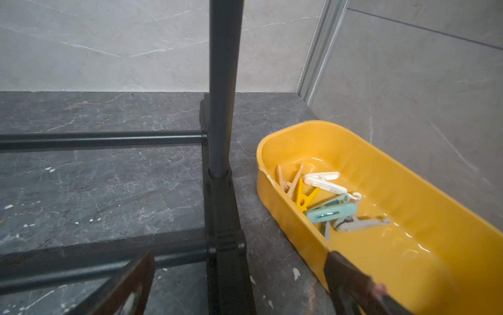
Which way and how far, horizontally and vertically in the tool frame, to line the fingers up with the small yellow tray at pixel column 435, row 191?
right 0.216 meters, down 0.032 meters

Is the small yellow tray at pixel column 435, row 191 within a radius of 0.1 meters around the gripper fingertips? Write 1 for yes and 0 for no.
0

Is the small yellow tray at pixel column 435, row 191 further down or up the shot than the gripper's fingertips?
up

